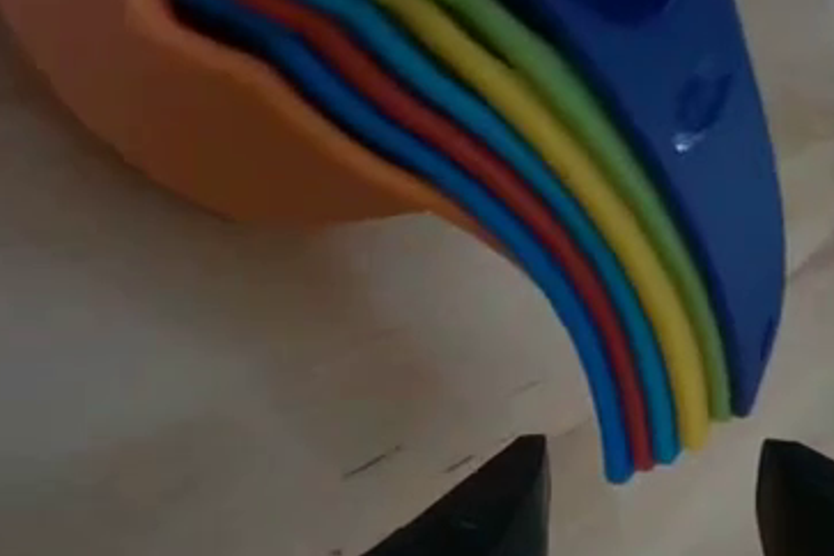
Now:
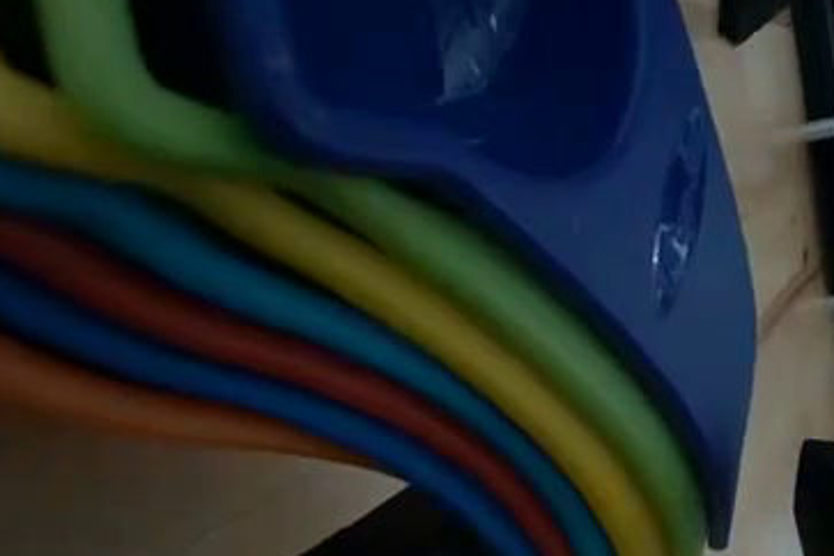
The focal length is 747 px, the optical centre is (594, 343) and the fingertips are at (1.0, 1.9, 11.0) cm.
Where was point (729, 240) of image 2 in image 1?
[751, 123]
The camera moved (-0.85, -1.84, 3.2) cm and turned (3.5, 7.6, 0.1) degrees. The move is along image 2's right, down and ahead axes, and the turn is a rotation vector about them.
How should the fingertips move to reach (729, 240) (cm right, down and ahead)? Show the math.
In image 1: (751, 123)
Lens distortion: small
Corrected for the turn = (751, 123) rotated by (-3.5, -7.6, -0.1) degrees = (648, 175)
Disparity in x = 648 - 729 = -81 px
Pixels from centre = 648 - 594 = 54 px
Depth = (focal length * move right - pixels from centre * move ahead) / disparity = (747 * (-0.85) - 54 * 3.2) / (-81) = (-634.95 - 172.8) / (-81) = -807.75 / (-81) = 10.0 cm
Right of the camera = (x - centre x) * depth / focal length = (729 - 594) * 10.0 / 747 = 1.8 cm
Down from the camera = (y - centre y) * depth / focal length = (240 - 343) * 10.0 / 747 = -1.4 cm
Offset = (right, down, depth) - fingertips = (1.8, -1.4, 10.0) - (1.0, 1.9, 11.0) = (0.8, -3.3, -1.0) cm
If I closed now, would that point be between the fingertips? no
